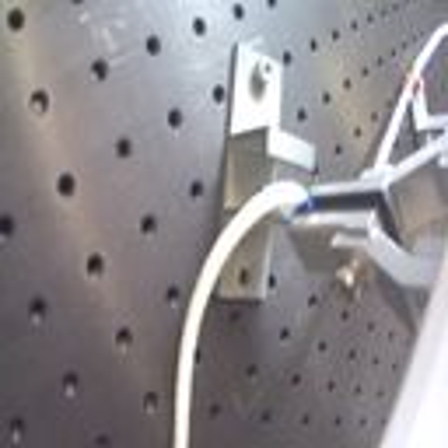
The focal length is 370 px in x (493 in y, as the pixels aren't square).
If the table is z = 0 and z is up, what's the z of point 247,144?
1.5 centimetres
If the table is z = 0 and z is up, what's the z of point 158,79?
0.0 centimetres
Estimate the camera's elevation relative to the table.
13.2 centimetres
